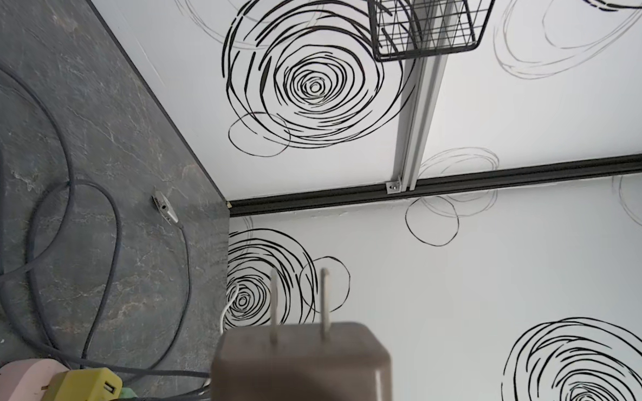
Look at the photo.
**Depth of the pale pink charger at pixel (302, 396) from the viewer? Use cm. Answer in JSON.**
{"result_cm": 7}

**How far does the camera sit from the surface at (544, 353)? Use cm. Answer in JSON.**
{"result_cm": 70}

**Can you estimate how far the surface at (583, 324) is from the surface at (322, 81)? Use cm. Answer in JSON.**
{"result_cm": 66}

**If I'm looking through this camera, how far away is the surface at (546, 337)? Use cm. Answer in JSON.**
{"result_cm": 71}

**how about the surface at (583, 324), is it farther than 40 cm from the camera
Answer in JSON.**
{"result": true}

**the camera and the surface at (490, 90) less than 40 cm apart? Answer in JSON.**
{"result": false}

